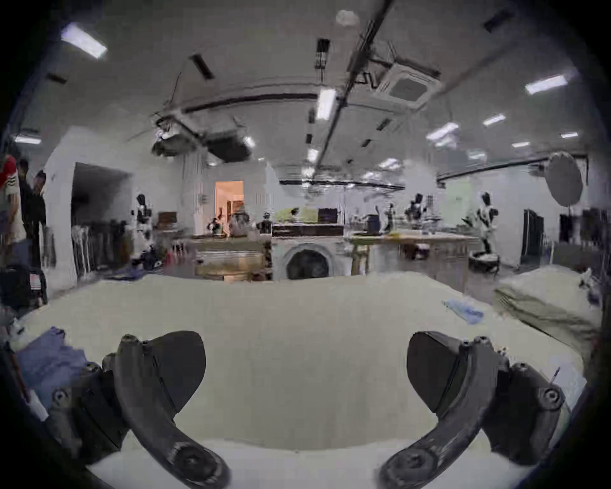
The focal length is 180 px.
The distance from the camera to the spot at (222,160) is 5.89m.
The distance from the camera to the spot at (175,255) is 3.75m.
The distance from the camera to the spot at (343,243) is 1.45m.
The distance from the camera to the spot at (384,319) is 0.53m.
The distance from the camera to the spot at (338,226) is 1.45m.
